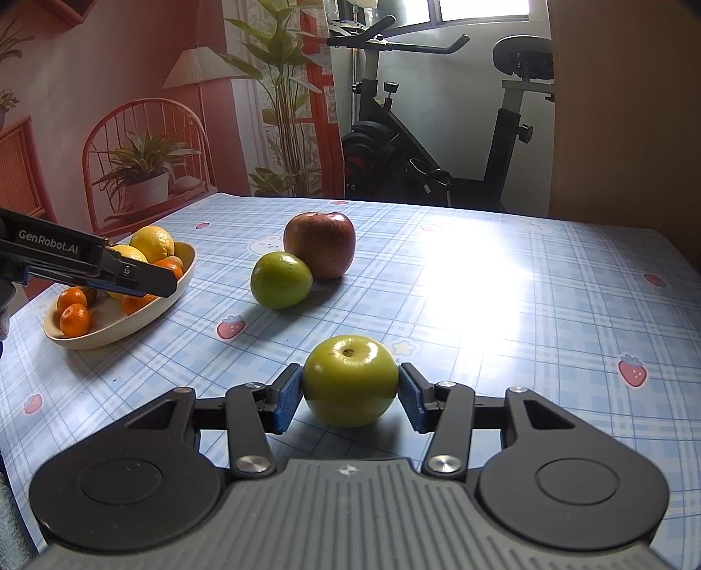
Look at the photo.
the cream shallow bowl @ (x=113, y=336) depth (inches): 9
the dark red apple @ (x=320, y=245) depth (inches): 11
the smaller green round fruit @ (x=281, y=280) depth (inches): 10
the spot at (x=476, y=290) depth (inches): 10
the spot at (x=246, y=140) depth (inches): 38
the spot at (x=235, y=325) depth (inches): 10
